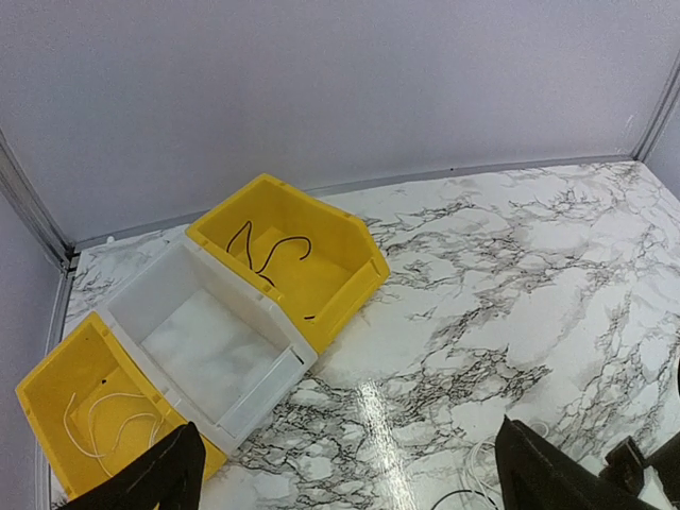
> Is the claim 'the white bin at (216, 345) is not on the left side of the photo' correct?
no
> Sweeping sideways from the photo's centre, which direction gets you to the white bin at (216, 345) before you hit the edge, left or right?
left
